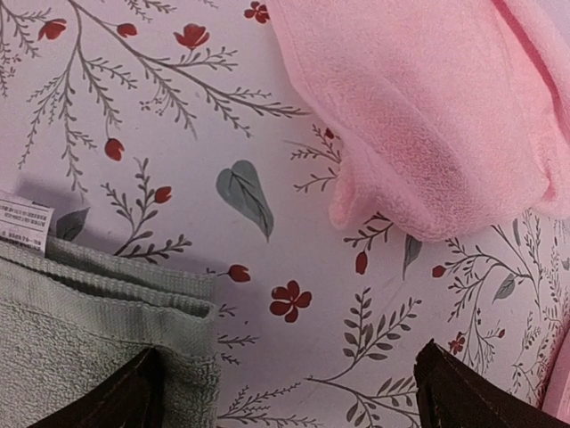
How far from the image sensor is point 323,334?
4.73 inches

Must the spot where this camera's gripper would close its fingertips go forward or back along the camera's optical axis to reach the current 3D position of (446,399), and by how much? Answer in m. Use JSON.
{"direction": "back", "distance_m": 0.021}

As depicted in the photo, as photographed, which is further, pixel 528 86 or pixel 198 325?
pixel 528 86

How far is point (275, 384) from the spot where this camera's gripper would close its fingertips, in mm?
26

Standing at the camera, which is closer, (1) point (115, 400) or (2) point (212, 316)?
(1) point (115, 400)

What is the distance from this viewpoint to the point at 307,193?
0.418ft

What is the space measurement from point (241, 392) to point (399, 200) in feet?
0.323

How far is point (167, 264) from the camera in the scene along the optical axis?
0.105 metres

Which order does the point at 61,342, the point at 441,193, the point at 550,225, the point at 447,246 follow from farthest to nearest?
1. the point at 550,225
2. the point at 447,246
3. the point at 441,193
4. the point at 61,342

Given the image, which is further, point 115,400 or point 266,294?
point 266,294

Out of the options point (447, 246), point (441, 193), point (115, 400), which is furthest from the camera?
point (447, 246)

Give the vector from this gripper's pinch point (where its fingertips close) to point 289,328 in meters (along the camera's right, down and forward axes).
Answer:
(0.000, -0.006, 0.023)

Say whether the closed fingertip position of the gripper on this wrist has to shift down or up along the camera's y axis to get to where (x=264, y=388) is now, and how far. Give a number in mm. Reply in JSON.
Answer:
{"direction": "down", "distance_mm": 19}

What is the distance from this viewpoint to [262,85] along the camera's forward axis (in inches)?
5.06

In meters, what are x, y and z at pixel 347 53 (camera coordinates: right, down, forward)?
(0.029, -0.076, 0.130)

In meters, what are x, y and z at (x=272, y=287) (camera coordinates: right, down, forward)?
(-0.006, 0.029, 0.117)

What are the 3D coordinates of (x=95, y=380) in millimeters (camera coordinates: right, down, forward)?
(-70, 61, 84)

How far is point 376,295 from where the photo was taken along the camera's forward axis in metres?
0.131

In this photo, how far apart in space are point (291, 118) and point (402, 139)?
50 mm

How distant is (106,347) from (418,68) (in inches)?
7.42

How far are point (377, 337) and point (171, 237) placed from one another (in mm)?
100

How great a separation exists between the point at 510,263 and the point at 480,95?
0.115m

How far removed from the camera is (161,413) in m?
0.087

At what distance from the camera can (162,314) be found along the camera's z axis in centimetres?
9.2

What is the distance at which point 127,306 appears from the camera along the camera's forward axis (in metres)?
0.089

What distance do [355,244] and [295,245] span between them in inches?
1.12

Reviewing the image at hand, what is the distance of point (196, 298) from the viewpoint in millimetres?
102
